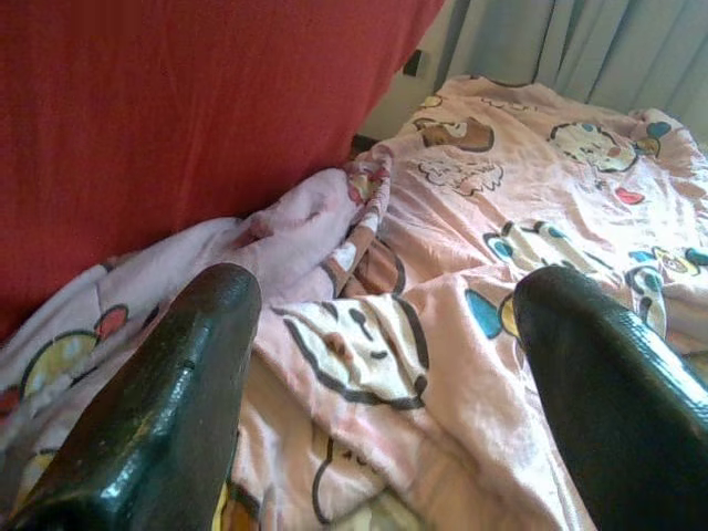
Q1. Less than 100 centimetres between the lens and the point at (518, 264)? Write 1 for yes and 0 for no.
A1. 1

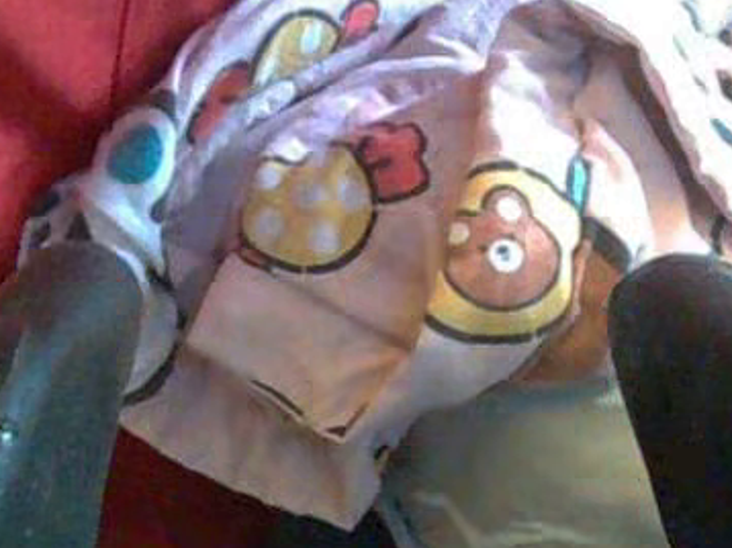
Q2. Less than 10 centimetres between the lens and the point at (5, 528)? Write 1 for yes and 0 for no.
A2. 1

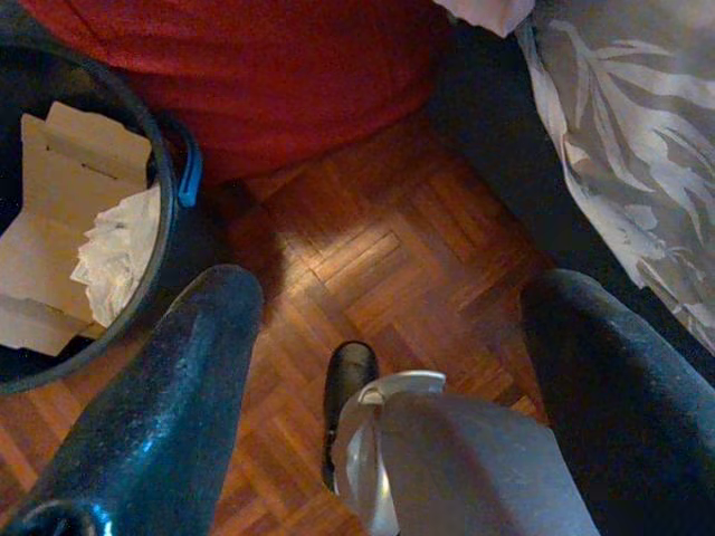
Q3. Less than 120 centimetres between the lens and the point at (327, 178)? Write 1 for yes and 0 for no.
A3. 1

